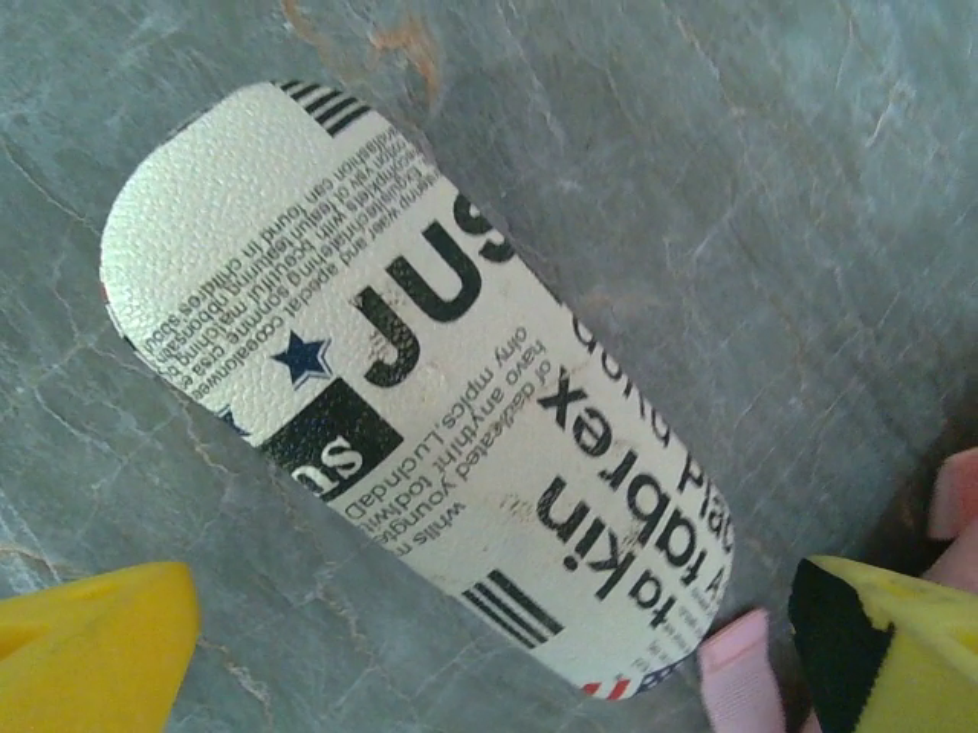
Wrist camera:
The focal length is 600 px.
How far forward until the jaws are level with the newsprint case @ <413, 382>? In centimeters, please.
Around 2.3 centimetres

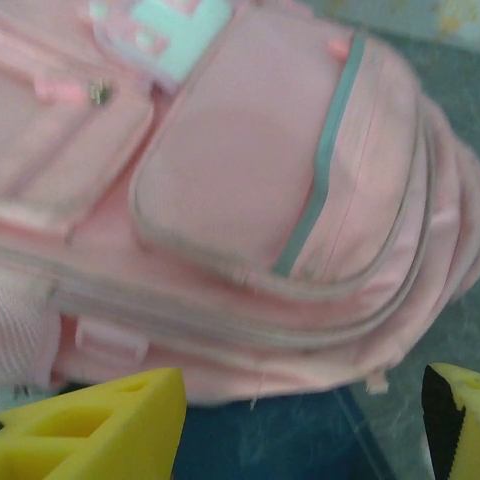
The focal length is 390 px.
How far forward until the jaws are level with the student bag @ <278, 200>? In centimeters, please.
Around 14.6 centimetres

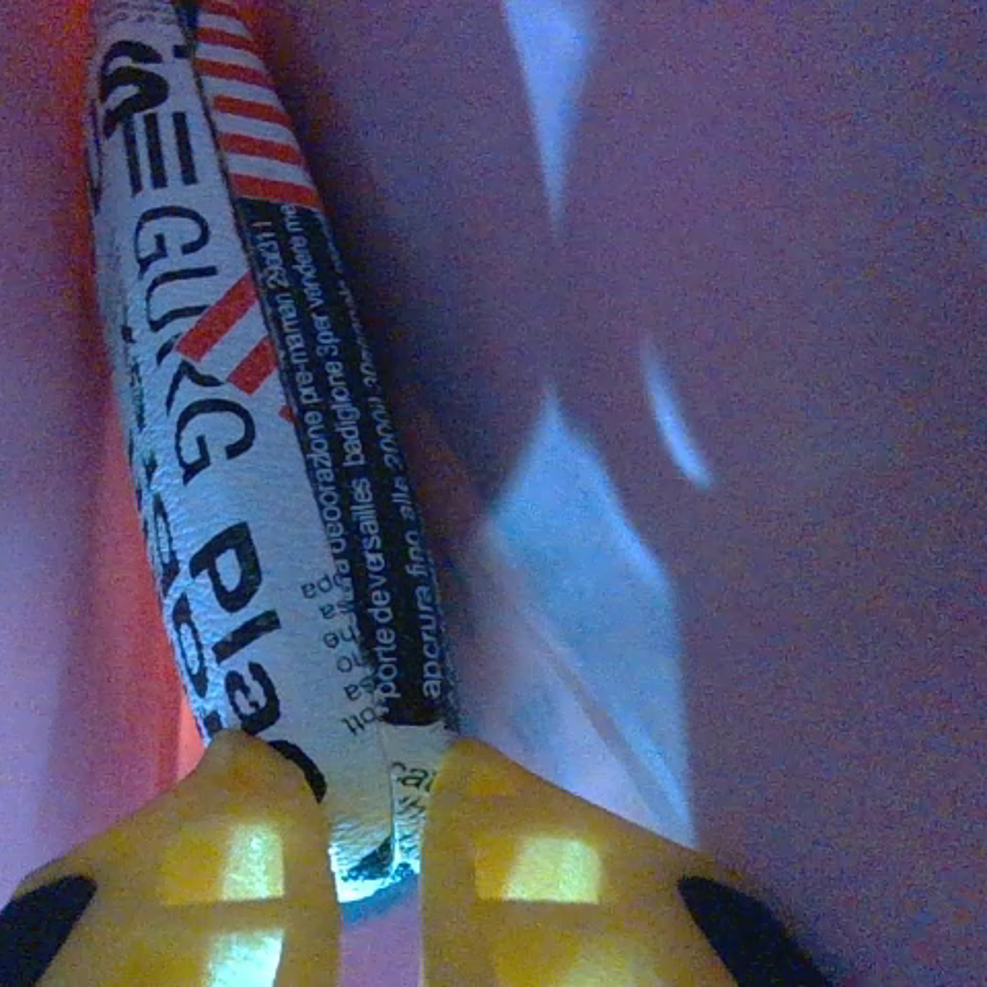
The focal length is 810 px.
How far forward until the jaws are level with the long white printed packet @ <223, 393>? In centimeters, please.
Around 2.4 centimetres

